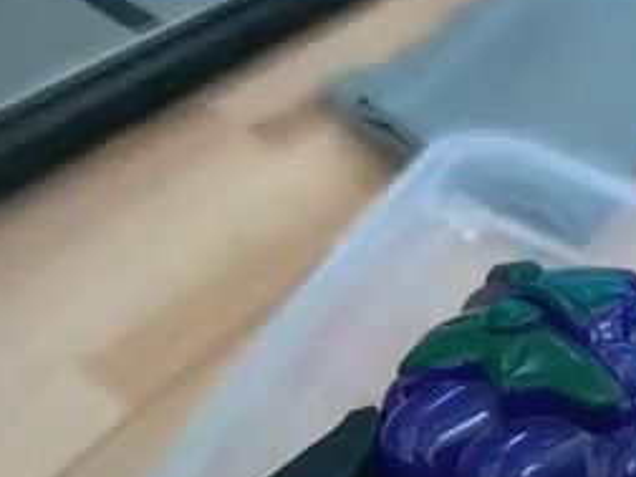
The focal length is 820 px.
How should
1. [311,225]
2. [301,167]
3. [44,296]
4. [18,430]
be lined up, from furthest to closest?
[301,167] → [311,225] → [44,296] → [18,430]

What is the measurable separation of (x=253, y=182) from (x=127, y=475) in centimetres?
12.6

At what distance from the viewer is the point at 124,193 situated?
31.7 cm

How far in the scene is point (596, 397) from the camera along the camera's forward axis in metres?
0.08

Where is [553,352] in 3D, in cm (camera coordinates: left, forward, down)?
(-2.7, 8.9, 1.3)

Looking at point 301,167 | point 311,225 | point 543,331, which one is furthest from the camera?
point 301,167

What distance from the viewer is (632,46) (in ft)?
1.25

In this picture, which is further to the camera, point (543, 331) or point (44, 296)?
point (44, 296)

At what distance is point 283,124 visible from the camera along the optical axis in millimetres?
350

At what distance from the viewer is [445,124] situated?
327 millimetres

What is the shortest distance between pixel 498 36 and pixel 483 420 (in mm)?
312

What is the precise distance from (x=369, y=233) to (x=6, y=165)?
0.17m

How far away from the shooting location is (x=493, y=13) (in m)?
0.38

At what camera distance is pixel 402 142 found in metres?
0.33

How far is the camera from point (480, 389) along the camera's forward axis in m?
0.09

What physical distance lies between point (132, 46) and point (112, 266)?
0.340ft

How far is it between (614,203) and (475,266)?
0.317 feet

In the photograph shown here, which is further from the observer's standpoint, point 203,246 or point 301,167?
point 301,167

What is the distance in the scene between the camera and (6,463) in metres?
0.24

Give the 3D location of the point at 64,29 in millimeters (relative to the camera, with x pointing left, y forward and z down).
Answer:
(521, 1906, -439)

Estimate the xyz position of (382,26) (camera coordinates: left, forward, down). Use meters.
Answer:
(-0.033, 0.405, -0.102)

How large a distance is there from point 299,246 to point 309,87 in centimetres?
9.5
